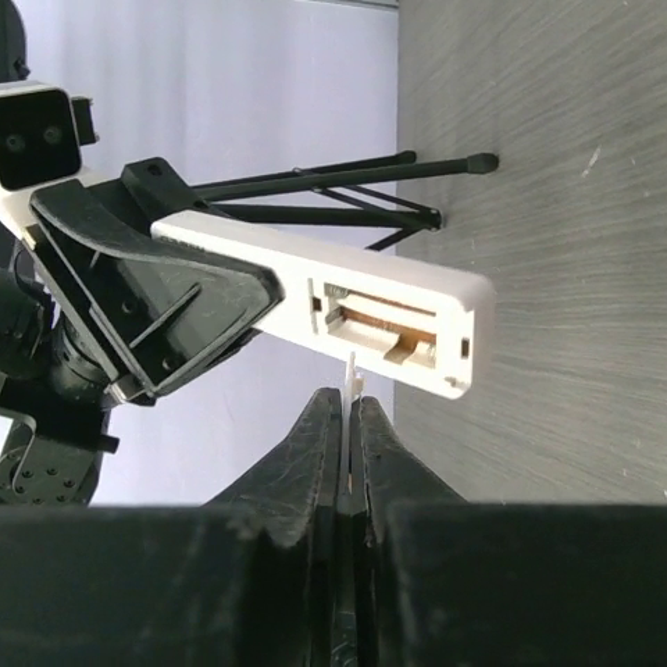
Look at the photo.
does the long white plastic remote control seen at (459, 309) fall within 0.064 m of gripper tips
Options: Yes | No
Yes
